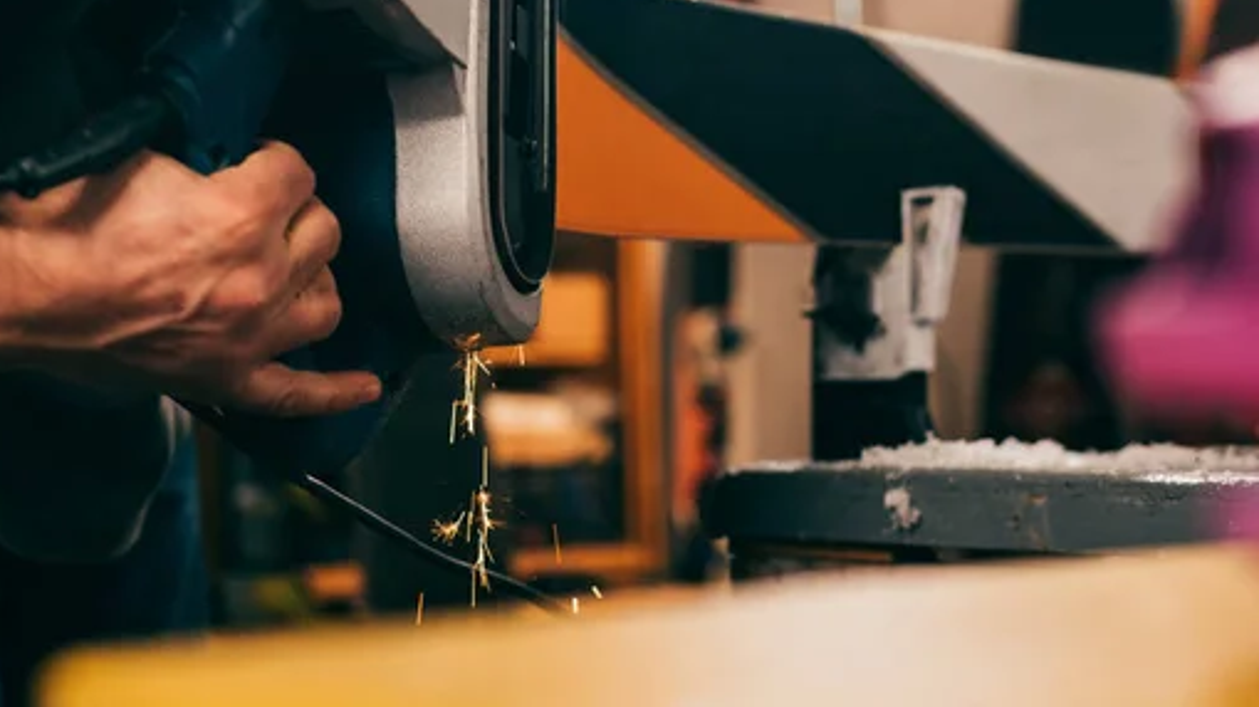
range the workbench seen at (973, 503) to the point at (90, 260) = 0.61 meters.
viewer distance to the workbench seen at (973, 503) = 1.53 meters.
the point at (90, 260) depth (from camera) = 1.28 meters.
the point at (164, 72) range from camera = 1.32 meters.
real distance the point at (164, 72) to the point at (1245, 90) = 0.60 meters.
